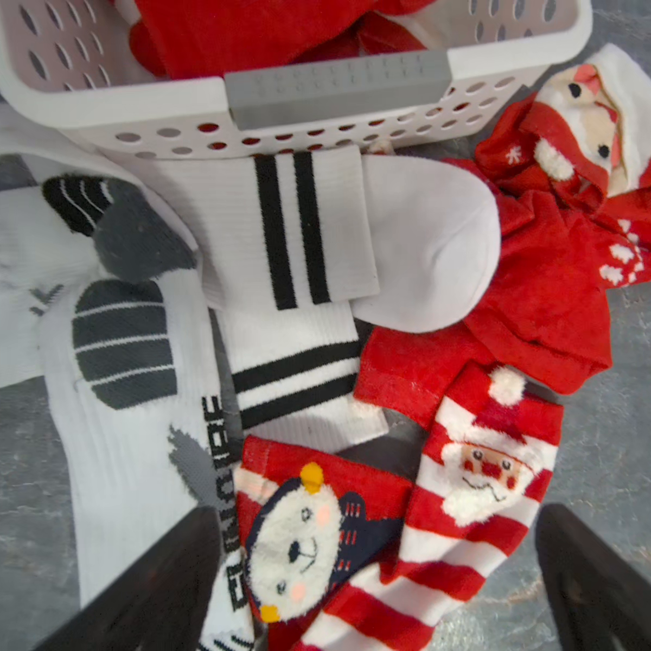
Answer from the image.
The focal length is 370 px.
**Want the white basket located at 56,44 closer to the image centre? Push it from which side, left or right?**
Left.

**Would the white basket located at 56,44 be cut away before the middle if you cropped the photo bit by bit from its left side?**
Yes.

